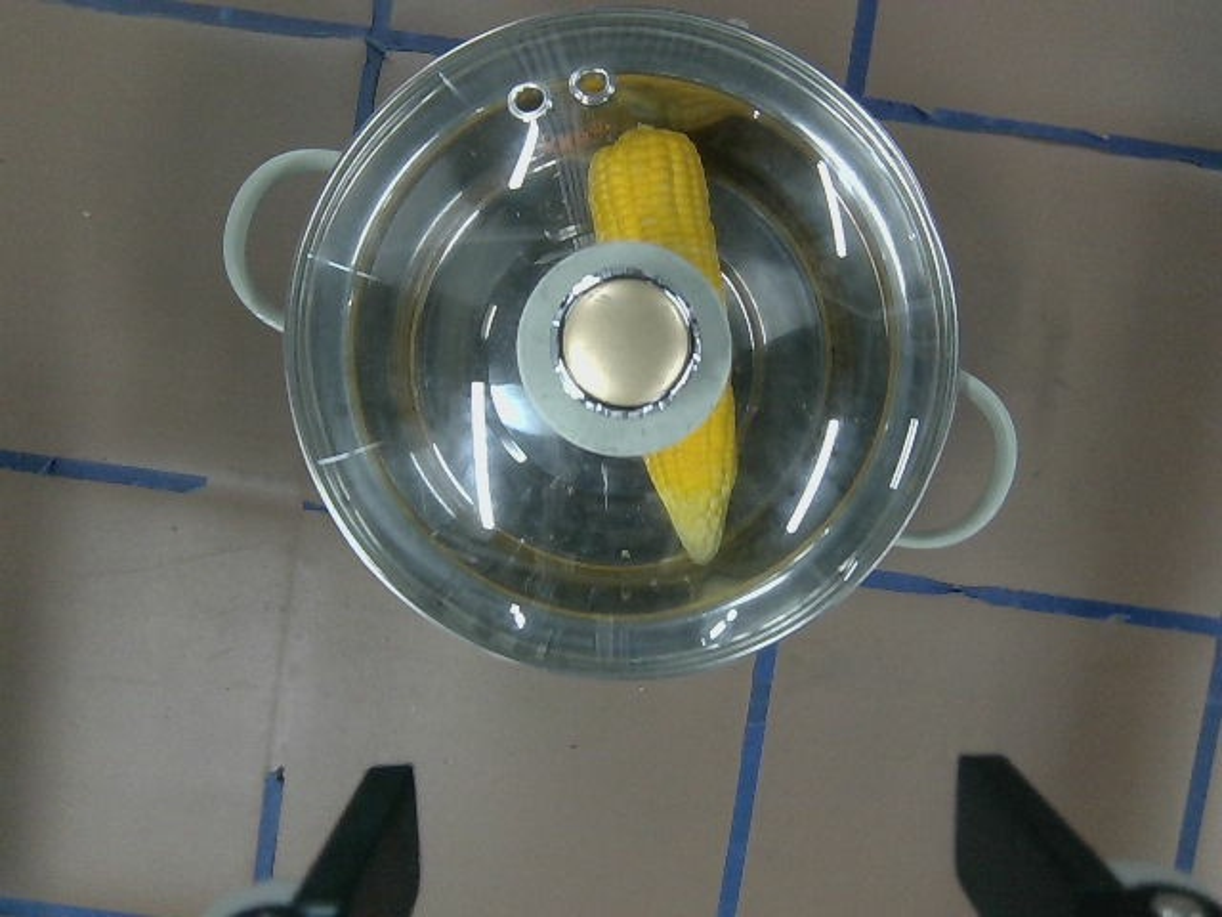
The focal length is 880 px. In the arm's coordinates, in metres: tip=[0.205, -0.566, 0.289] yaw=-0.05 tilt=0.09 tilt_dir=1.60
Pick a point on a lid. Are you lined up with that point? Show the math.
Lid: pixel (621, 392)
Where the gripper would land: (652, 611)
Offset right in the picture ≈ -0.011 m
Offset up in the picture ≈ 0.079 m
Picture right, in the arm's axes = (cos(yaw), sin(yaw)) = (cos(-0.05), sin(-0.05)) = (0.999, -0.050)
Picture up, in the arm's axes = (-sin(yaw), cos(yaw)) = (0.050, 0.999)
Move = offset right · picture right + offset up · picture up = -0.011 · (0.999, -0.050) + 0.079 · (0.050, 0.999) = (-0.007, 0.079) m
New position = tip + move = (0.205, -0.566) + (-0.007, 0.079) = (0.198, -0.487) m
Length of the move = √((-0.007)² + 0.079²) = 0.079 m
Lined up (within 0.02 m)? 0.079 ≥ 0.02, so no
